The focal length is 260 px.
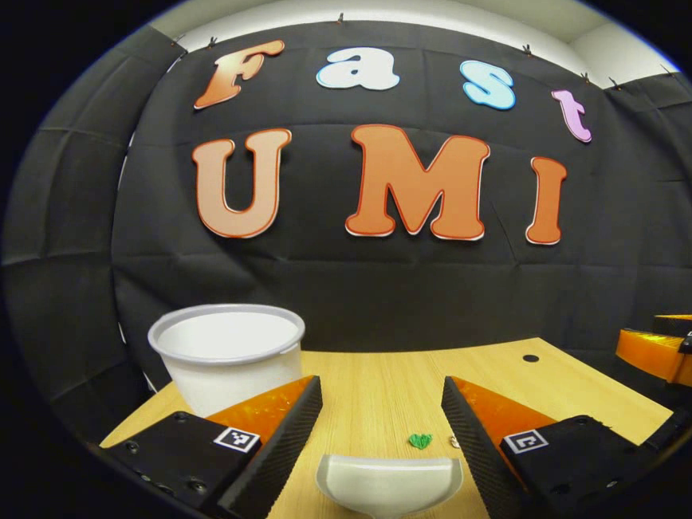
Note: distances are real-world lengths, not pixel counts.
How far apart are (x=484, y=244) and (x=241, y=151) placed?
0.74 meters

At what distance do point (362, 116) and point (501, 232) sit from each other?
1.754ft

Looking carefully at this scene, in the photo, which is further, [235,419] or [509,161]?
[509,161]

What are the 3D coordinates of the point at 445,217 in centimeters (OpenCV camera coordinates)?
(24.8, -12.3, 59.3)

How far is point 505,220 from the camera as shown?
604mm

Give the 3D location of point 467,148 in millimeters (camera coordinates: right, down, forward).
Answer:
(324, -352, 575)

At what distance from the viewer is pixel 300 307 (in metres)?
0.65

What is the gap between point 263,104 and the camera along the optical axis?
0.59 m

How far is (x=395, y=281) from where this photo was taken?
0.64 meters

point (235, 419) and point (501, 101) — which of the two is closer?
point (235, 419)

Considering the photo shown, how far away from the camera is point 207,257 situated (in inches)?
25.46

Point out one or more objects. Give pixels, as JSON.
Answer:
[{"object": "white dustpan", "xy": [390, 484]}, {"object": "green scrap", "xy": [419, 441]}, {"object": "white garbage bin", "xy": [226, 354]}, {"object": "wooden desktop", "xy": [366, 386]}]

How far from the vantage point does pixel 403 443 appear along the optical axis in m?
0.31

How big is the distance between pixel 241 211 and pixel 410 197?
43.9 cm

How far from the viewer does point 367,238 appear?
2.035 feet

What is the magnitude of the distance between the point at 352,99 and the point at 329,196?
33.9cm

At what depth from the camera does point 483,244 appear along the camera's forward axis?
615 millimetres

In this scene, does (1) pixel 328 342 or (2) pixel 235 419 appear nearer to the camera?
(2) pixel 235 419
